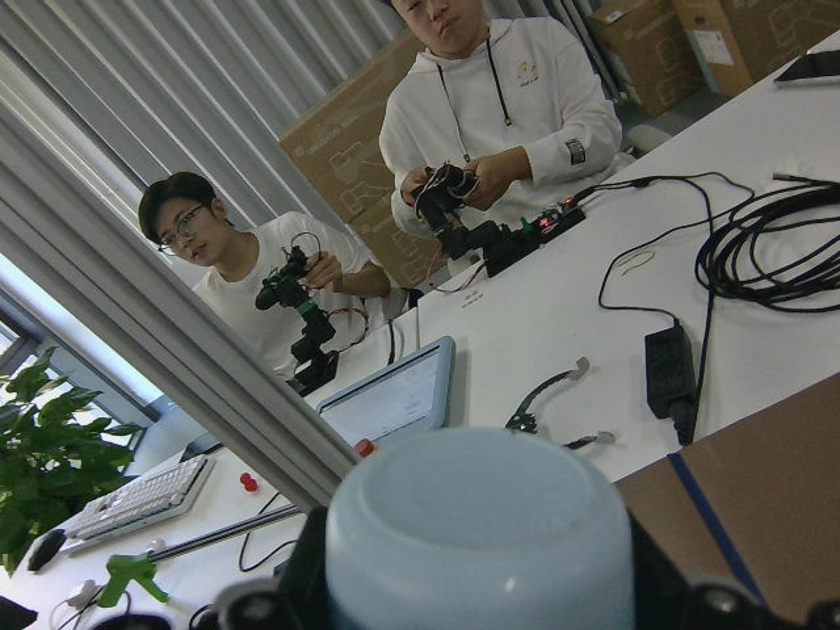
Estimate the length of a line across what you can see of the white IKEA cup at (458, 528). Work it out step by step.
True size ≈ 5.5 cm
Edge pixels: (327, 528), (629, 528)
Size in pixels = 629 - 327 = 302 px
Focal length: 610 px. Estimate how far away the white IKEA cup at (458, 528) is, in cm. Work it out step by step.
Distance = focal length · true size / size in pixels = 610 · 5.5 / 302 = 11.1 cm
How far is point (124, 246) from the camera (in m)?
0.392
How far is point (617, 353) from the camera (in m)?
0.767
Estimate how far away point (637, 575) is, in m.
0.124
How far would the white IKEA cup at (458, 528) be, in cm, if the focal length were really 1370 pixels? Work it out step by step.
Distance = focal length · true size / size in pixels = 1370 · 5.5 / 302 = 25.0 cm
